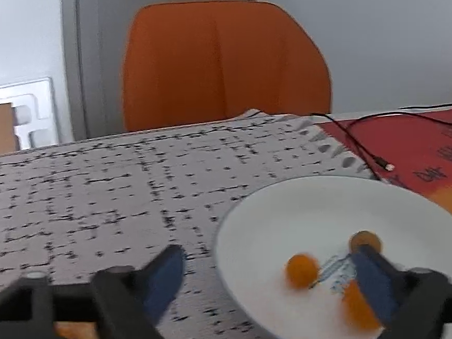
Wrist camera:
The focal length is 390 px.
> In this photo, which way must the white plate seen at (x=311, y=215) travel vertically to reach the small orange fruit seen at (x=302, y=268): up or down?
Down.
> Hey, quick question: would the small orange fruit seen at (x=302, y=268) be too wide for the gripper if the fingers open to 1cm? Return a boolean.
True
